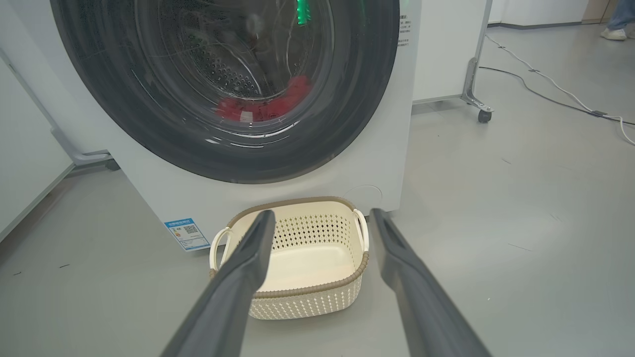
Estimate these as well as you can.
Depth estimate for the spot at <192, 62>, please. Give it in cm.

Estimated at 41.7 cm.

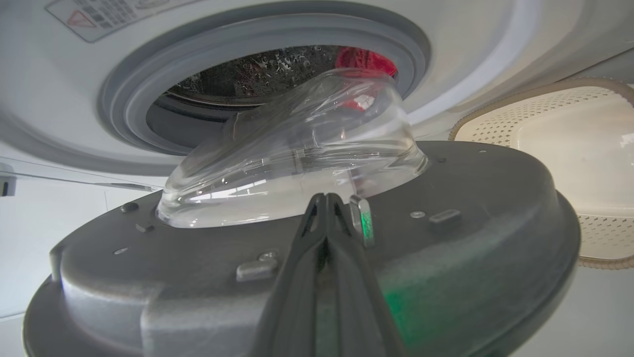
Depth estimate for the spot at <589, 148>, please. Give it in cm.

Estimated at 32.9 cm.

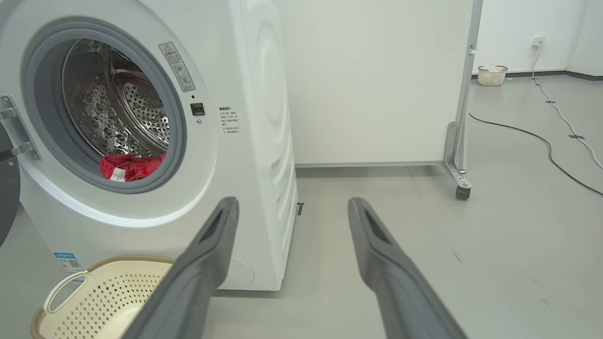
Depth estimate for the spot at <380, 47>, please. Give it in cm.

Estimated at 95.3 cm.

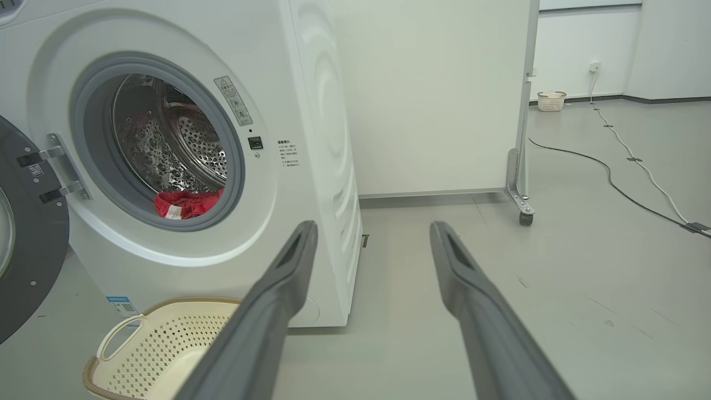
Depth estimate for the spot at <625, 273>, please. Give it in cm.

Estimated at 72.6 cm.

